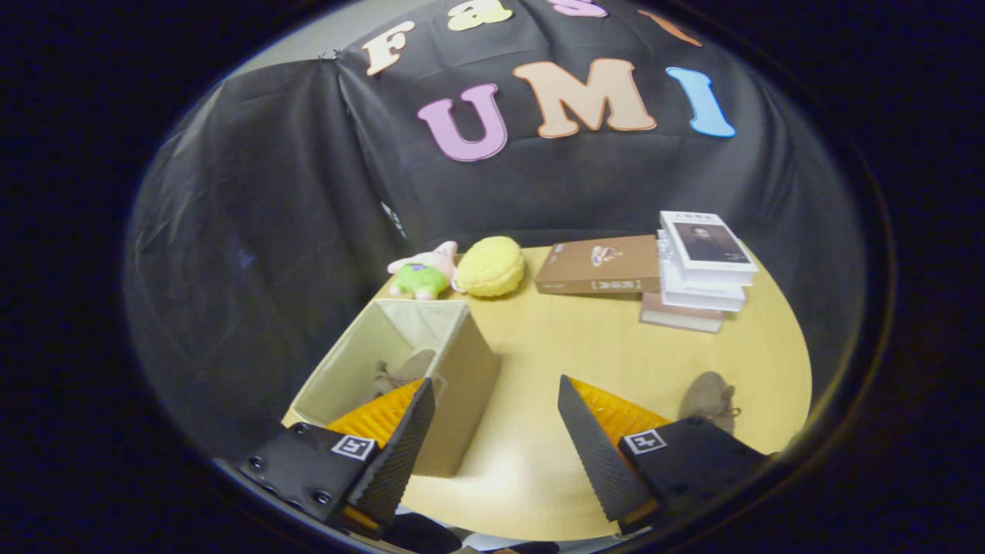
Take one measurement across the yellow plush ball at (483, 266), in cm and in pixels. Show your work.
Real size: about 15.1 cm
Edge pixels: (458, 266), (523, 266)
Apparent size = 523 - 458 = 65 px
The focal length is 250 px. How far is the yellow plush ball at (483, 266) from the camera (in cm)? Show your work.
Distance from the camera = focal length * real size / apparent size = 250 * 15.1 / 65 = 58.1 cm
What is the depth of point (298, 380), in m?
0.513
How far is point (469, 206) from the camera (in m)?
0.900
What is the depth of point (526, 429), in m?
0.316
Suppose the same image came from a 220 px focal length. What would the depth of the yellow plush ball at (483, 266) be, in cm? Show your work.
Distance from the camera = focal length * real size / apparent size = 220 * 15.1 / 65 = 51.1 cm
